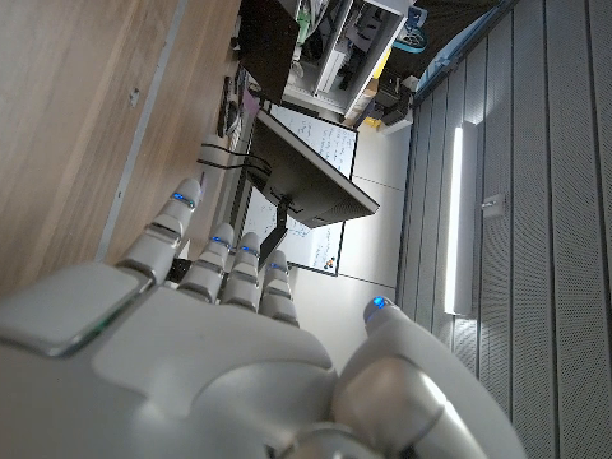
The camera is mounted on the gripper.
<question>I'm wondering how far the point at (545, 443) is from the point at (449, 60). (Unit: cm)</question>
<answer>Approx. 257 centimetres</answer>
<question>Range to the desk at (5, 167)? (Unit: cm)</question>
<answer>Approx. 14 centimetres</answer>
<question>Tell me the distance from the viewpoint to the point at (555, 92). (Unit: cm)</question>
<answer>Approx. 156 centimetres</answer>
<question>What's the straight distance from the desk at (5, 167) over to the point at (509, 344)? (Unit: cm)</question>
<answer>Approx. 186 centimetres</answer>
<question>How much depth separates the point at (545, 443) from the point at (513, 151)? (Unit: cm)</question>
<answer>Approx. 53 centimetres</answer>
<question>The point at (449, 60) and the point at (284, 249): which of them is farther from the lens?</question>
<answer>The point at (449, 60)</answer>
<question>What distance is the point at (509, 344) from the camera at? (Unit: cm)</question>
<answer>Approx. 147 centimetres</answer>
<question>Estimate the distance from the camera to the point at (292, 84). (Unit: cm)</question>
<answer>Approx. 249 centimetres</answer>
